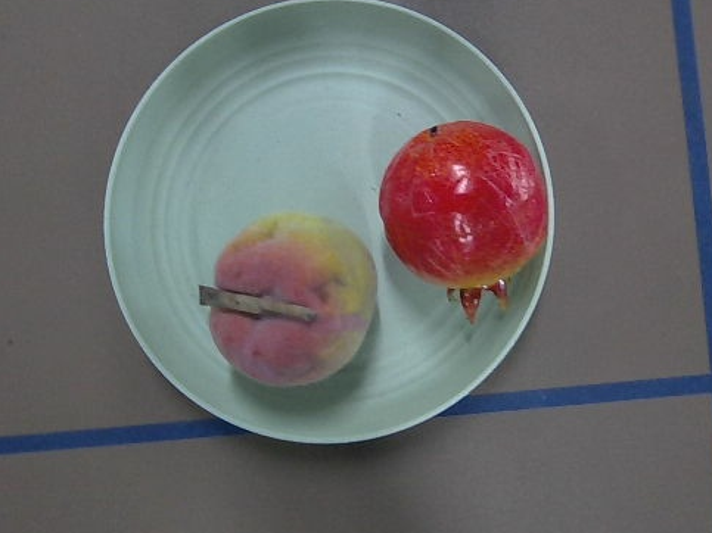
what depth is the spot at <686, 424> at 35.5 centimeters
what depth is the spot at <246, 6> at 37.9 centimeters
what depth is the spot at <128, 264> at 35.7 centimeters
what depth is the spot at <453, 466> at 36.5 centimeters
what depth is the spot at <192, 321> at 36.4 centimeters
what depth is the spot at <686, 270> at 35.7 centimeters
